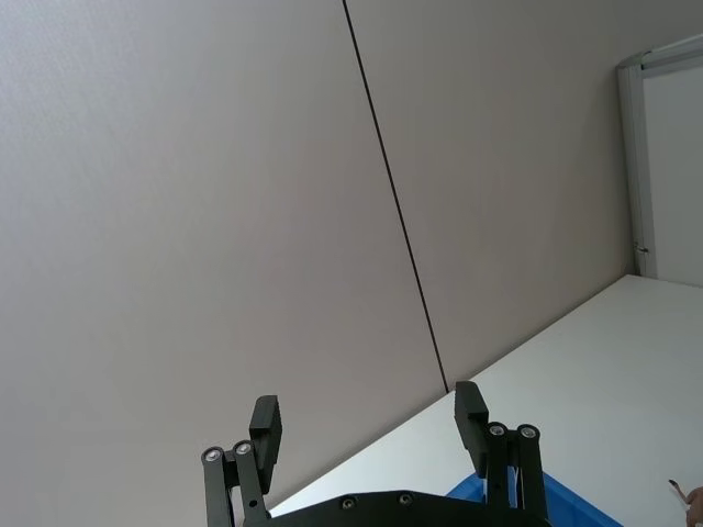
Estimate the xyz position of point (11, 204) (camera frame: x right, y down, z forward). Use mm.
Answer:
(-285, -44, 357)

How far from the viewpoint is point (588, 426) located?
48.8 centimetres

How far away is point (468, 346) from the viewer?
2.041 ft

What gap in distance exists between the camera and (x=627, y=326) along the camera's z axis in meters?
0.642

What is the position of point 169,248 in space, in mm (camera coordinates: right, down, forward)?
(-178, -8, 419)

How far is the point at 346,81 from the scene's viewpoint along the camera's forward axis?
0.486 meters

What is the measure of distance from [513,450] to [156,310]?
0.366m

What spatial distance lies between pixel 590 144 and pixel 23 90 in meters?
0.740

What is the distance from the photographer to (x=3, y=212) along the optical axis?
0.355 meters

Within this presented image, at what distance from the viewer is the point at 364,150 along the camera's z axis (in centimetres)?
50.6

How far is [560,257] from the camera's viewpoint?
0.694 m

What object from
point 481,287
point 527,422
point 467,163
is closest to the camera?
point 527,422

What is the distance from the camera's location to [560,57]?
2.096 ft

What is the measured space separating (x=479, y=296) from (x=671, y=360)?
9.89 inches

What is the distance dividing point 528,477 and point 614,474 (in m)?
0.377

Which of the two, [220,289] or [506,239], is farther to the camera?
[506,239]

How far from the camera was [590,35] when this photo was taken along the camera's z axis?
664 millimetres

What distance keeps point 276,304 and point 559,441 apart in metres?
0.350

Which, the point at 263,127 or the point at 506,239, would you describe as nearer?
the point at 263,127

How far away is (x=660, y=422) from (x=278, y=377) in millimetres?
422

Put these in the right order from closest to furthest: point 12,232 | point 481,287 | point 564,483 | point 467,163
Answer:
point 12,232 < point 564,483 < point 467,163 < point 481,287

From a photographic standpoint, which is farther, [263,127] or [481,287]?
[481,287]

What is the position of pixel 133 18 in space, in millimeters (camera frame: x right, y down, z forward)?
(-197, -214, 383)
